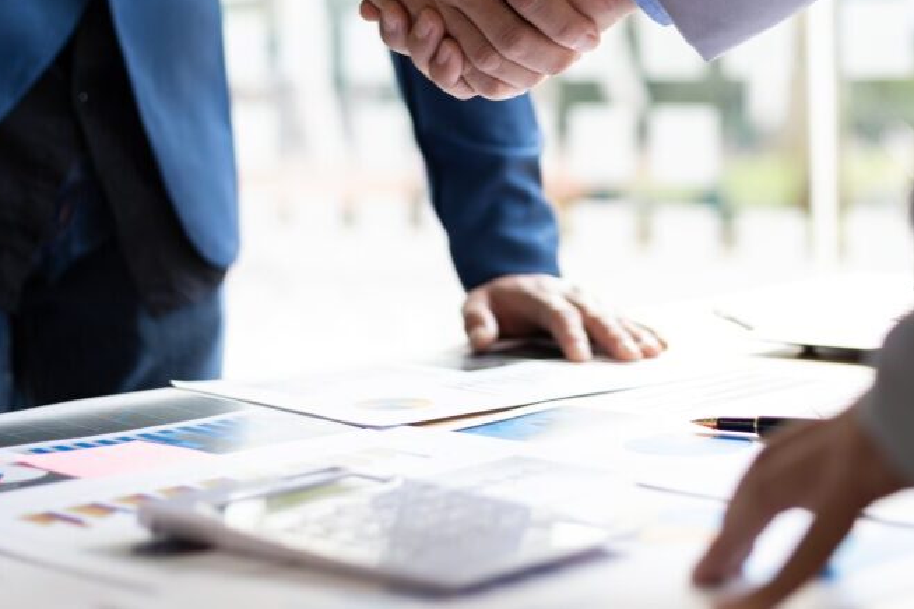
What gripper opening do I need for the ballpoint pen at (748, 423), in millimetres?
The physical width of the ballpoint pen at (748, 423) comes out to 10 mm.
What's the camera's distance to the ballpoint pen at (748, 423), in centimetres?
From where the picture was taken, the ballpoint pen at (748, 423) is about 129.1 cm away.
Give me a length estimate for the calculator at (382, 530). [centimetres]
The estimate for the length of the calculator at (382, 530) is 20.5 cm.
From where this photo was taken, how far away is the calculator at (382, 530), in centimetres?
The range from the camera to the calculator at (382, 530) is 108.2 cm.
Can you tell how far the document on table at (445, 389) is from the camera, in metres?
Looking through the camera, the document on table at (445, 389) is about 1.433 m away.
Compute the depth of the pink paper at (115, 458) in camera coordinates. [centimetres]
The camera is separated from the pink paper at (115, 458) by 125.4 cm.
